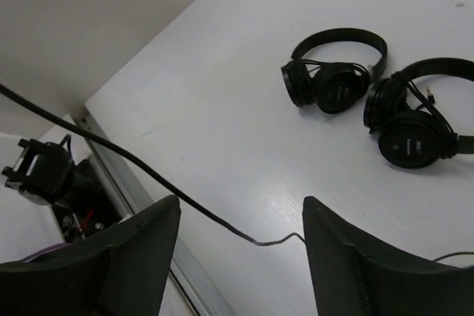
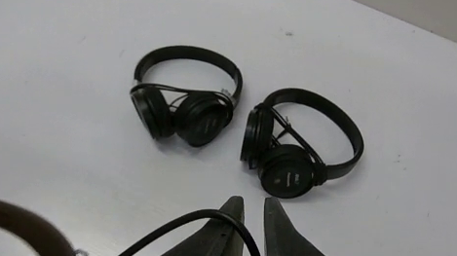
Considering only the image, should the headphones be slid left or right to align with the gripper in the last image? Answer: right
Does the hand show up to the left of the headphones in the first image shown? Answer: yes
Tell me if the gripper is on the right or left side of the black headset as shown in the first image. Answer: left
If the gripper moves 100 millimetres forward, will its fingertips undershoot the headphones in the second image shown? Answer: yes
